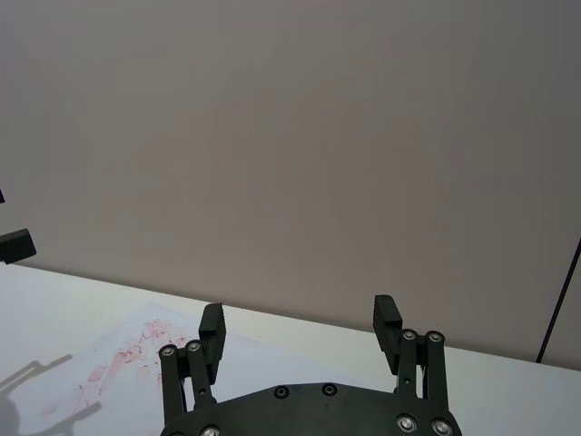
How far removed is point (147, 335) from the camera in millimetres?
430

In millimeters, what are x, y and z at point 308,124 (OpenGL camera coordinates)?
(19, 95, -364)

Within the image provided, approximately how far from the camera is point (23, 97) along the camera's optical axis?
442 millimetres

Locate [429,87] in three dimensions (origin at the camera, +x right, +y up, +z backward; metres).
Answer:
(0.127, 0.118, -0.320)

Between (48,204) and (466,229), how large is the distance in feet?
1.798

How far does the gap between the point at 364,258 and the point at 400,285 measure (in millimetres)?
54

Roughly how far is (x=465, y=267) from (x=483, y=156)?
12.2 cm

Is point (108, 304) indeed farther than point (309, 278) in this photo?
Yes

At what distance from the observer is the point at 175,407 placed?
0.114 metres

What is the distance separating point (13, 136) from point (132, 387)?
1.204ft

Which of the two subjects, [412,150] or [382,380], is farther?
[382,380]

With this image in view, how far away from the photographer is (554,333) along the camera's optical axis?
389 millimetres

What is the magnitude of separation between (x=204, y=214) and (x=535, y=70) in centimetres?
36.4

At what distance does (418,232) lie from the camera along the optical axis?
1.252 feet

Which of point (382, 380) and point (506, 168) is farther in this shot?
point (382, 380)

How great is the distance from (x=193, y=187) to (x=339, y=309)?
235mm

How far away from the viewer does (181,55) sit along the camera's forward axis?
0.368m

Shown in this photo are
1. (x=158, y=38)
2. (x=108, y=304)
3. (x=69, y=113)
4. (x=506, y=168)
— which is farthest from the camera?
(x=108, y=304)

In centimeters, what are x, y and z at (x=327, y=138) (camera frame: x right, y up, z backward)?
(3.9, 8.1, -36.5)

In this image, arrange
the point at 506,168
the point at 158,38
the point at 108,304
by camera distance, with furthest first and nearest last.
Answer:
1. the point at 108,304
2. the point at 158,38
3. the point at 506,168

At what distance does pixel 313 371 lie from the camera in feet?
1.278

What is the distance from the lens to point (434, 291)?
0.406m

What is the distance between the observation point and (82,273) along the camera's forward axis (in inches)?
21.75
